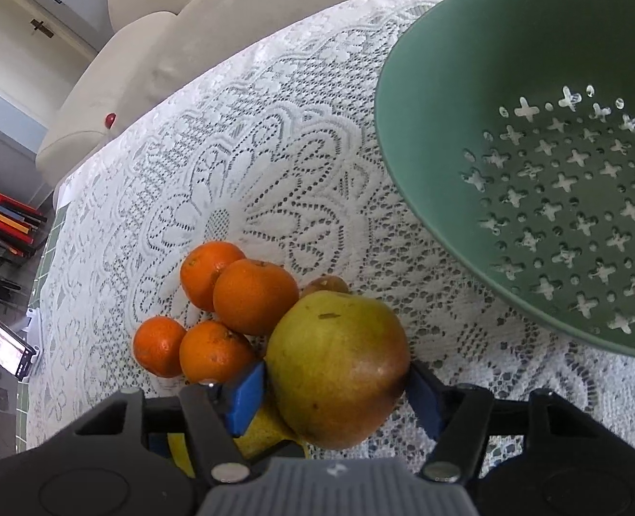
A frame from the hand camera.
Query: whether the point at column 234, row 59 is farther from the viewer than the point at column 390, row 357
Result: yes
Query: whether the point at column 71, row 388 is farther from the viewer than the point at column 117, row 104
Result: no
Query: whether the point at column 433, row 412 is farther from the viewer than the point at column 96, row 189
Result: no
